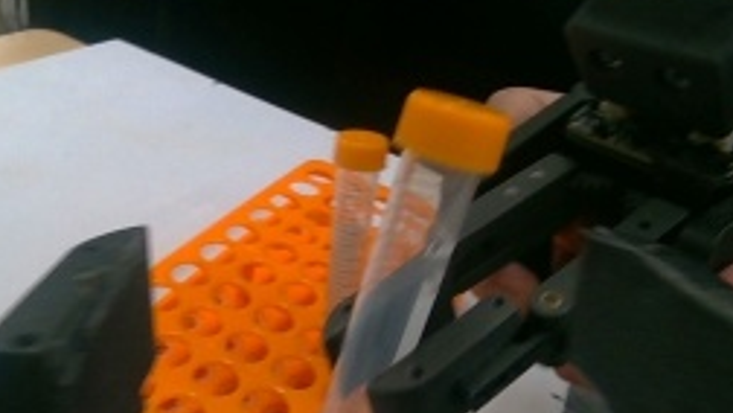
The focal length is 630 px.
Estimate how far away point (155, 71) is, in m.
0.588
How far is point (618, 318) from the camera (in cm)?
9.1
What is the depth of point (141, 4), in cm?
144.3
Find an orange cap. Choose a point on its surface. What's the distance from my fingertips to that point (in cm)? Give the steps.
Where the fingertips would meet: pixel (356, 294), depth ≈ 11.2 cm
Orange cap: pixel (455, 132), depth ≈ 11.7 cm
Ahead = object depth - fingertip depth = 11.7 - 11.2 = 0.5 cm
Right of the fingertips ≈ 1.9 cm
Down from the fingertips ≈ -3.0 cm
Straight-line distance = √(ahead² + right² + down²) = √(0.5² + 1.9² + (-3.0)²) = 3.6 cm
